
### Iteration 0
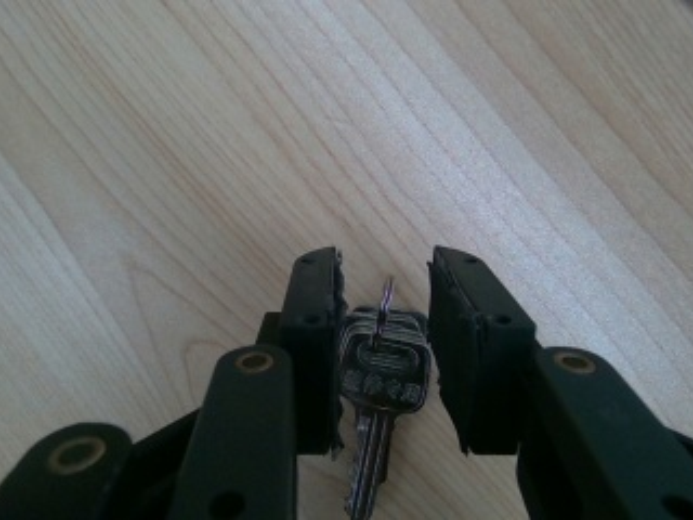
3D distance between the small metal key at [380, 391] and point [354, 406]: 1 cm
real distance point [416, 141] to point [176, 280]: 8 cm
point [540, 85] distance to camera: 13 cm

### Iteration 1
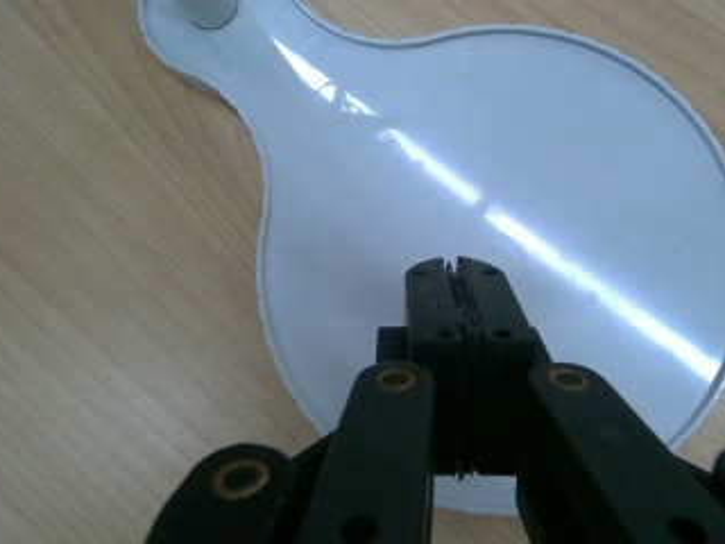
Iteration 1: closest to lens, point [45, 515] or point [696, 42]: point [696, 42]
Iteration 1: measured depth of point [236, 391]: 20 cm

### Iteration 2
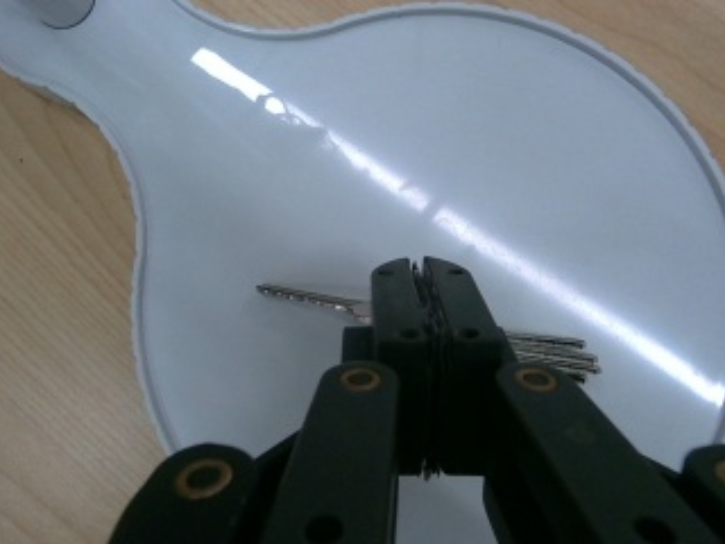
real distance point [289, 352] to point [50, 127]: 11 cm
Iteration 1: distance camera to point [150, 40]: 19 cm
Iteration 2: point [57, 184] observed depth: 16 cm
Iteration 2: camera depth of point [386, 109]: 14 cm
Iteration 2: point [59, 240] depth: 16 cm
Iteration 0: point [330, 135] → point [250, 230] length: 4 cm
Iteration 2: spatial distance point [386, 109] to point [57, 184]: 11 cm
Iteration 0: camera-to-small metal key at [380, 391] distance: 12 cm
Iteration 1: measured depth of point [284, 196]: 18 cm
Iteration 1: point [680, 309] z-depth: 16 cm
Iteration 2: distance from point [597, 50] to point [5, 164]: 19 cm
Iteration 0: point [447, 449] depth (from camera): 13 cm
